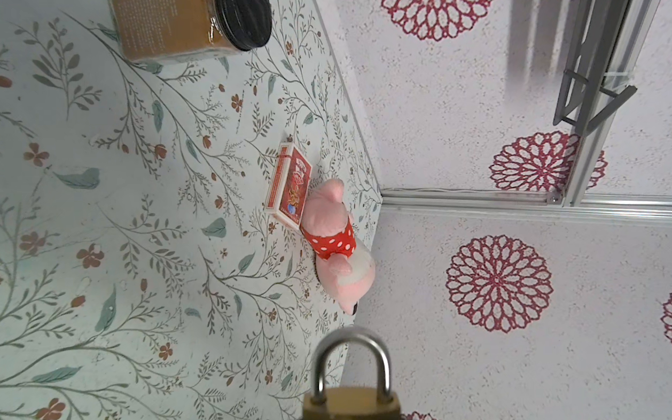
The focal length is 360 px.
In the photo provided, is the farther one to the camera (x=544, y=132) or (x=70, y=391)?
(x=544, y=132)

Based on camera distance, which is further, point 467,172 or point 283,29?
point 467,172

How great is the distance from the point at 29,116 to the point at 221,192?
166 mm

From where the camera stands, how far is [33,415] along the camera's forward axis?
8.88 inches

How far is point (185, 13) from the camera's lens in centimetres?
24.2

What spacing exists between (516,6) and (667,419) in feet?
2.096

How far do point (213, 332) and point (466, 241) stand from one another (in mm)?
614

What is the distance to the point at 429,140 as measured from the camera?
75.5 centimetres

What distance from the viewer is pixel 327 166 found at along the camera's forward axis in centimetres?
58.9

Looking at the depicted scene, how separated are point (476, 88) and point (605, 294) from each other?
17.37 inches

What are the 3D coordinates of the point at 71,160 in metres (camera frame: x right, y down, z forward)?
(-0.173, -0.029, 0.246)

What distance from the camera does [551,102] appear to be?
60.5cm

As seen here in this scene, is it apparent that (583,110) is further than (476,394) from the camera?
No

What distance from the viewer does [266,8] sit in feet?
0.846

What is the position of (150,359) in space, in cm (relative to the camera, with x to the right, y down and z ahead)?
(-15.5, 11.9, 30.1)

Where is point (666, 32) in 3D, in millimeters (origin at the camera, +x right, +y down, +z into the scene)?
(437, -217, 471)

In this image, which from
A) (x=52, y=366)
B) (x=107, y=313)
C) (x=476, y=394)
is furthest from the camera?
(x=476, y=394)

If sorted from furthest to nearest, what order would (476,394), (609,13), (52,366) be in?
(476,394)
(609,13)
(52,366)

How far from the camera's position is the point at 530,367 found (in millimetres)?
631

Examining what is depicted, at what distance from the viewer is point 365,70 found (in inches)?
26.26

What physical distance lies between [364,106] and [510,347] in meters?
0.526

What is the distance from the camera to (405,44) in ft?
1.990

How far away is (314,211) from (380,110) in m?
0.329
